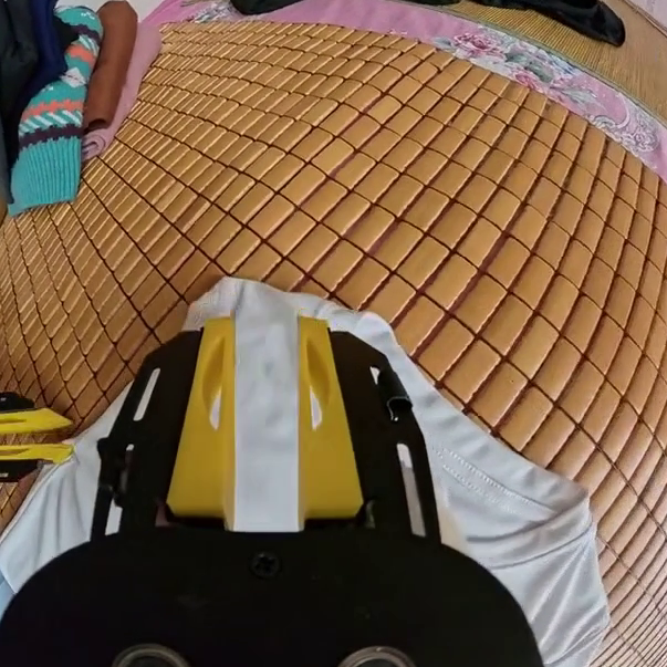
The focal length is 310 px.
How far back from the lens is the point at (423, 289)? 0.192 metres or so.
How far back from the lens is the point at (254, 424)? 0.186 metres or so.
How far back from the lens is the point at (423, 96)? 0.230 metres or so.
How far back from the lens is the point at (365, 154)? 0.221 metres or so.
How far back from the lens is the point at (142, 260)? 0.228 metres or so.
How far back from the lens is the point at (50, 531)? 0.175 metres or so.
